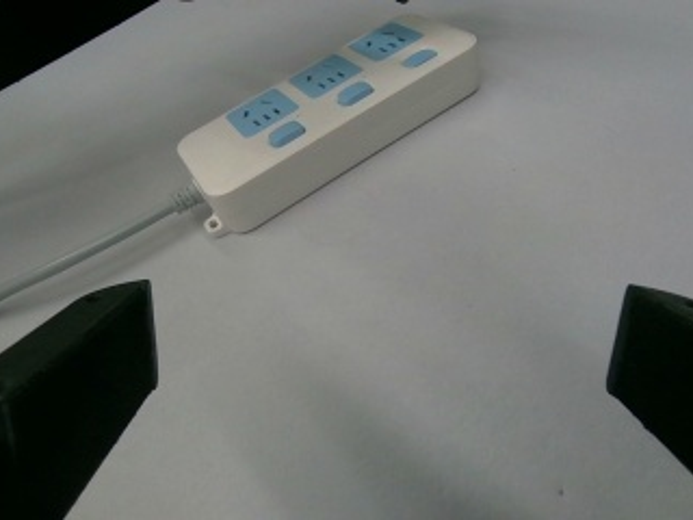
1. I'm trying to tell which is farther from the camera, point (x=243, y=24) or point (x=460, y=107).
Point (x=243, y=24).
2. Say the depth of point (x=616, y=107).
Approximately 0.228m.
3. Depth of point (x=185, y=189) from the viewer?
Approximately 0.248m.
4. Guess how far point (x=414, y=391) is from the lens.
Approximately 0.167m.
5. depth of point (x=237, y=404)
Approximately 0.183m.
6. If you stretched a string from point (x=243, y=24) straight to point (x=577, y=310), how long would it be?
Approximately 0.385m.
